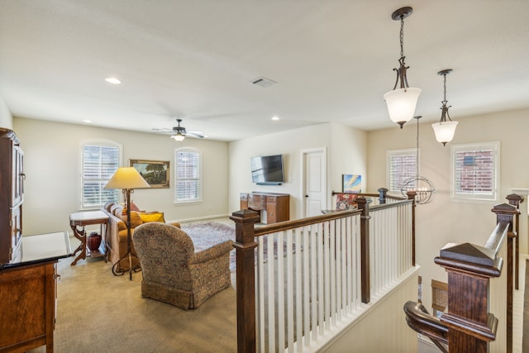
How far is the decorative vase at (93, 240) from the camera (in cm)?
424.6
